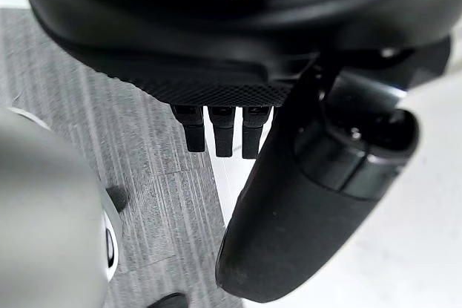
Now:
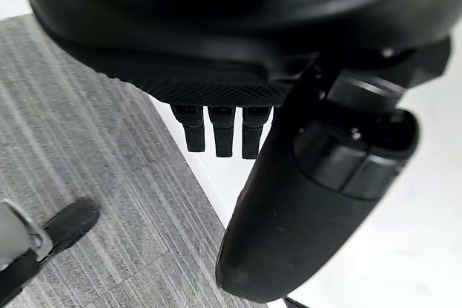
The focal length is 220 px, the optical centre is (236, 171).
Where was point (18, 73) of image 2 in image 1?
hidden
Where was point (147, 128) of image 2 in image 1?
hidden
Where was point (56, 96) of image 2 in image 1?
[120, 91]
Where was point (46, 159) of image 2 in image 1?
[96, 144]
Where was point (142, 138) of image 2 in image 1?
[181, 146]
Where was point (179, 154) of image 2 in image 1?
[208, 168]
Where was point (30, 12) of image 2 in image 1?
hidden
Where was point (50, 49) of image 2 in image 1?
hidden
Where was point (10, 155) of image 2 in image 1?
[66, 133]
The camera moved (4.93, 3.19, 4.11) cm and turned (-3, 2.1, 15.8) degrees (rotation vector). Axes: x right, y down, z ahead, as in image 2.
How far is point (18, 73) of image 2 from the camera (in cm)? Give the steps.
Match in image 1: hidden, so can't triangulate
Depth: about 49.1 cm
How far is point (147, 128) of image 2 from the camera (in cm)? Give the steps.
Match in image 1: hidden, so can't triangulate
Depth: about 58.7 cm
